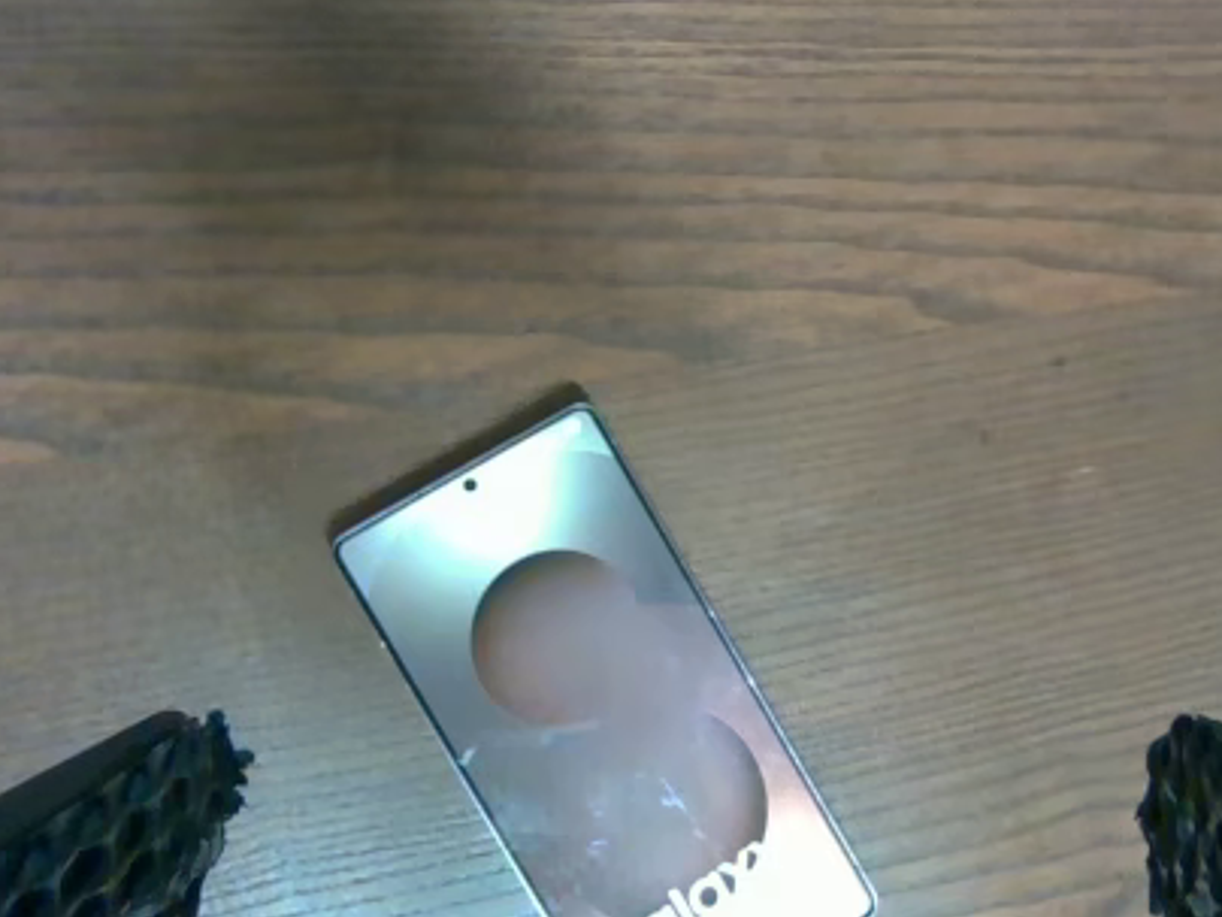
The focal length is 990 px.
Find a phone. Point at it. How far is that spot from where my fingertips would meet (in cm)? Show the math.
Where the fingertips would meet: pixel (682, 775), depth ≈ 9.5 cm
Phone: pixel (545, 621), depth ≈ 25.6 cm
Ahead = object depth − fingertip depth = 25.6 − 9.5 = 16.1 cm
Right of the fingertips ≈ -3.7 cm
Down from the fingertips ≈ 1.7 cm
Total distance = √(ahead² + right² + down²) = √(16.1² + (-3.7)² + 1.7²) = 16.6 cm
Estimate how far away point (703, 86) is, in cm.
29.8
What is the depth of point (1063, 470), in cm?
31.4
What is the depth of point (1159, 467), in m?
0.32
